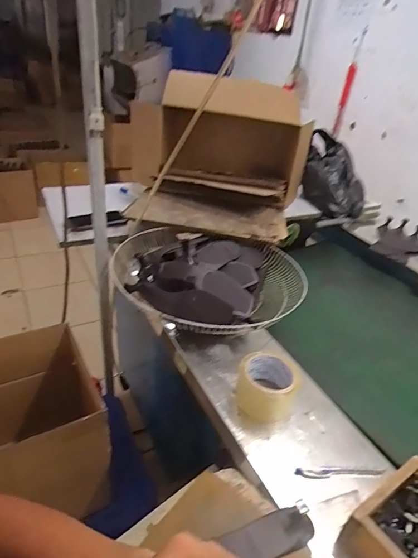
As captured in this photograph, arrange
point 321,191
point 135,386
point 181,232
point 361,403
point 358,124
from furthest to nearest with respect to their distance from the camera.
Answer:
1. point 358,124
2. point 135,386
3. point 321,191
4. point 181,232
5. point 361,403

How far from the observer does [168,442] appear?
1449 mm

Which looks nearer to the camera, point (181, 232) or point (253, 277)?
point (253, 277)

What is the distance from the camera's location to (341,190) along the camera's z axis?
128.2cm

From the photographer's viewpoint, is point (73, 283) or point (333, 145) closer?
point (333, 145)

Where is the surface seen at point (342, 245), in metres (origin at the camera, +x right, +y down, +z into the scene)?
(0.460, -0.116, 1.285)

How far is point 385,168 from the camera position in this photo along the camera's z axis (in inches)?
80.54

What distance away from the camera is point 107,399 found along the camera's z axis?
1.263m

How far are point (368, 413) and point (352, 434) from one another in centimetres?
6.9

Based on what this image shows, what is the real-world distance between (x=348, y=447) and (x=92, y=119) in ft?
2.557

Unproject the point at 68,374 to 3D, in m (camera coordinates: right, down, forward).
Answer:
(-0.383, 0.260, 1.015)

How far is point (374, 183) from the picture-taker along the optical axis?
209.4 centimetres

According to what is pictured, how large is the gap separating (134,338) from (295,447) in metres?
0.950

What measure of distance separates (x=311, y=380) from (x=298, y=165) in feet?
2.731

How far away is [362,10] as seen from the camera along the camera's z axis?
2.062 m

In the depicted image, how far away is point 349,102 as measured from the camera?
220.0cm

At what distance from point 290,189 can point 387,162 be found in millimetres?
1059

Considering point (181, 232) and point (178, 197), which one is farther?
point (178, 197)

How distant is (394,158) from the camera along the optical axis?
200.9cm

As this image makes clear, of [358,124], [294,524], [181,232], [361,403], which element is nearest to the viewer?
[294,524]

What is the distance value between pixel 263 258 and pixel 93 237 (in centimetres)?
47.7

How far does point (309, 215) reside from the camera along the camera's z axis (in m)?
1.354

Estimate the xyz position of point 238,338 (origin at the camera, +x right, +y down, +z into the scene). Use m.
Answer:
(0.060, 0.122, 0.769)
